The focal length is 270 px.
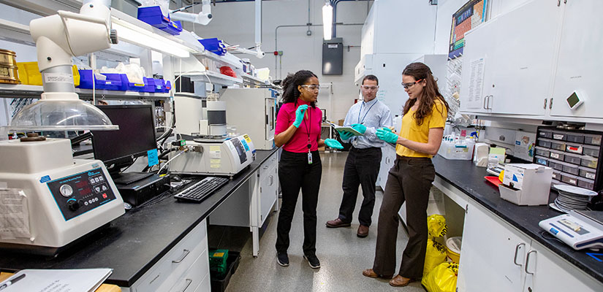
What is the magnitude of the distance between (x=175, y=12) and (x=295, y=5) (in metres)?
5.55

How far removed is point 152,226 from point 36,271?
38 centimetres

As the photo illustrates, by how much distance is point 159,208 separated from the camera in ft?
4.43

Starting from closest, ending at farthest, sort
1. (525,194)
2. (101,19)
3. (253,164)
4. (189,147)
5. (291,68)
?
(101,19) < (525,194) < (189,147) < (253,164) < (291,68)

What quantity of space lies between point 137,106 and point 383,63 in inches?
130

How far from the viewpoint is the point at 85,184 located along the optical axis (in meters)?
0.96

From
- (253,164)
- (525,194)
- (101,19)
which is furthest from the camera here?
(253,164)

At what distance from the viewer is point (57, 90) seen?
2.83 ft

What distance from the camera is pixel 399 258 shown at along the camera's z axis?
2.33 metres

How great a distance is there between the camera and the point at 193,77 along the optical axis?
7.70ft

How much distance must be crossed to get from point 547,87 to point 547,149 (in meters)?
0.41

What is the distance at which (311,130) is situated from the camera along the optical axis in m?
2.00

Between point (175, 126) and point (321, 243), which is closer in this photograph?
point (175, 126)

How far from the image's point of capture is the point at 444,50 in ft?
11.7

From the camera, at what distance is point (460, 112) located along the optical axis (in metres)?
2.51

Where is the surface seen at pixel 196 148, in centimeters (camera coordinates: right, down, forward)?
(-71, 2, 184)

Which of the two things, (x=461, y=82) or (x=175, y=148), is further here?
(x=461, y=82)

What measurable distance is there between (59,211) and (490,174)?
2347 millimetres

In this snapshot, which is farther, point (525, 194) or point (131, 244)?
point (525, 194)

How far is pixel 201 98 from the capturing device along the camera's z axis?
257cm

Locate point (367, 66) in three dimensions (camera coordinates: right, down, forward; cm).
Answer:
(96, -116, 396)

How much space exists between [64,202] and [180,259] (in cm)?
48

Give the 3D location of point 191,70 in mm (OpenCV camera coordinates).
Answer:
(-893, -612, 2191)
